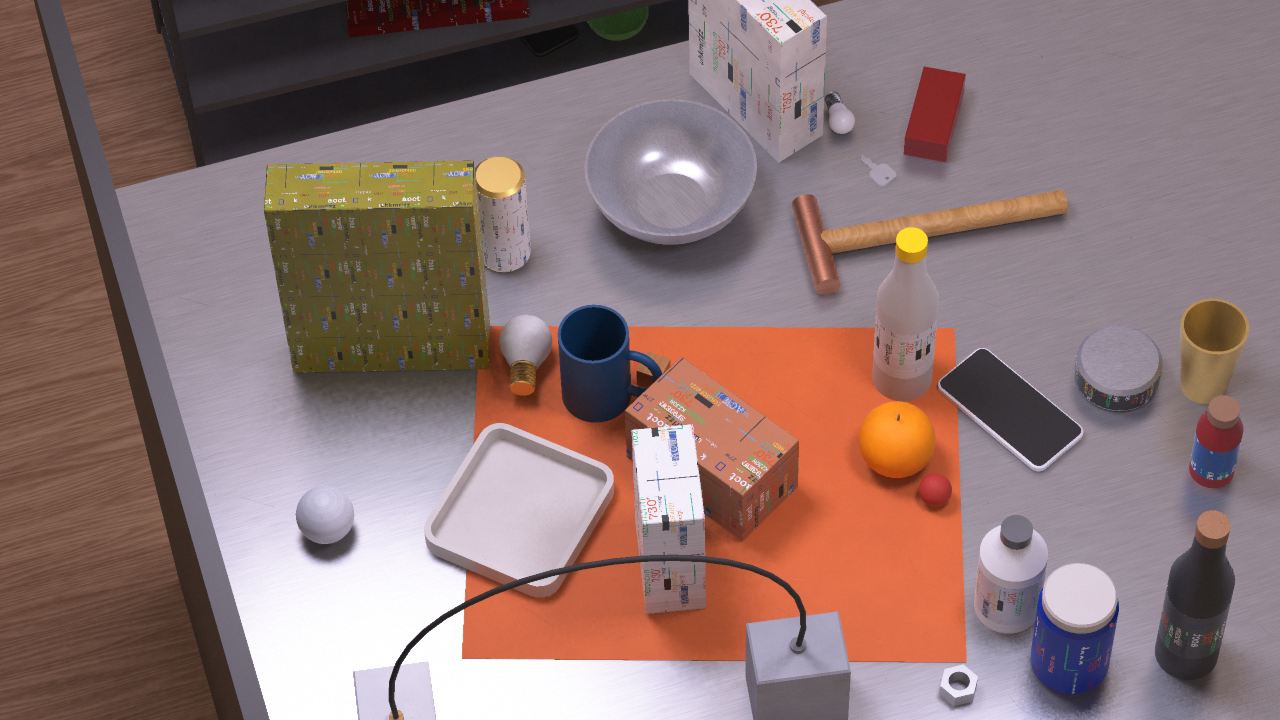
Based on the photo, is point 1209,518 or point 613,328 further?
point 613,328

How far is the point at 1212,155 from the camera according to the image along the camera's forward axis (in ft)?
12.133

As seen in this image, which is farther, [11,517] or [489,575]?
[11,517]

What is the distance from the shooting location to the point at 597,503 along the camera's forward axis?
3.445 meters

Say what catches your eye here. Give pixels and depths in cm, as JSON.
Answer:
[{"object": "block", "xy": [934, 114], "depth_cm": 369.7}, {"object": "key", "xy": [880, 172], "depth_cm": 369.1}]

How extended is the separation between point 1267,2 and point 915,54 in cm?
38.7

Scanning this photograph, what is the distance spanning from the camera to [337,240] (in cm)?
338.1

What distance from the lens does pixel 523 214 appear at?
356.8 centimetres

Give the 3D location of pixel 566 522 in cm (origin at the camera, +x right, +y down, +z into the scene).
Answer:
(-7.2, 15.9, 345.5)

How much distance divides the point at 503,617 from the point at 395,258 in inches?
14.20

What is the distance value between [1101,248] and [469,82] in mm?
1368

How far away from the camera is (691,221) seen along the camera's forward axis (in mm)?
3659

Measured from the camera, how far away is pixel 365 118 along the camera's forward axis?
4.745 metres

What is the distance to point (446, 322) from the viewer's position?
3495 millimetres

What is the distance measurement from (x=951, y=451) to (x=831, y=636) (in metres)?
0.315

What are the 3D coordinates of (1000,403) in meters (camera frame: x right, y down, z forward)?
(0.358, 0.043, 3.517)

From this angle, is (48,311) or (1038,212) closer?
(1038,212)

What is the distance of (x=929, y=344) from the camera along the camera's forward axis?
136.46 inches
